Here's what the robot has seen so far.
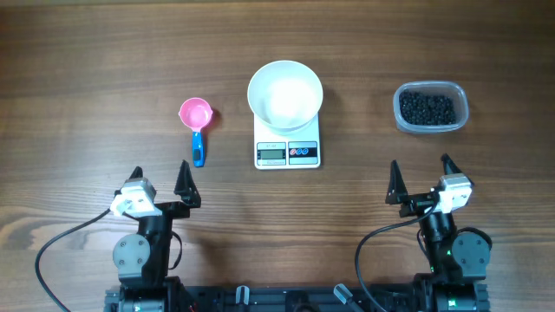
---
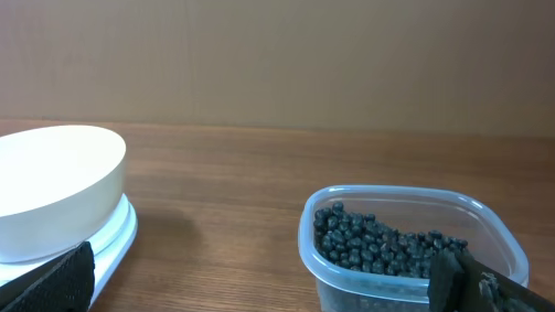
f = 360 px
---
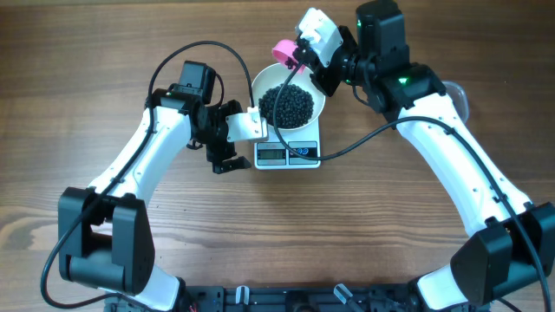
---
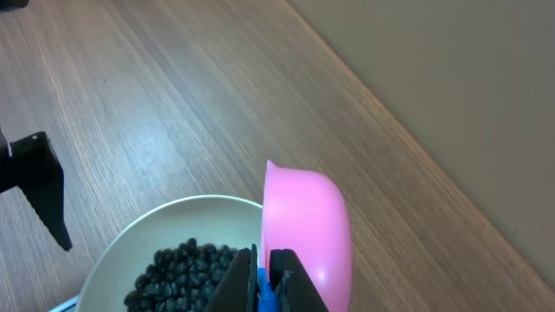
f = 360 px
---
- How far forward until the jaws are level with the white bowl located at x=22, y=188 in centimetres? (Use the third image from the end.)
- About 24.4 centimeters along the axis.
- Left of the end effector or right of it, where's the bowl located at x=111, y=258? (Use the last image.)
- Left.
